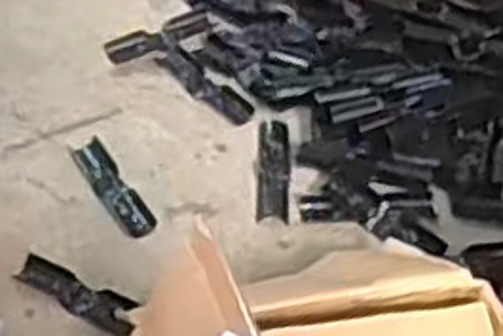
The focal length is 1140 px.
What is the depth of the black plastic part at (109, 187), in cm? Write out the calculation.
Edges: (81, 145), (147, 237)
Real size ≈ 11.0 cm
Apparent size = sqrt((147 - 81)^2 + (237 - 145)^2) = 113 px
Depth = focal length * real size / apparent size = 1140 * 11.0 / 113 = 111.0 cm
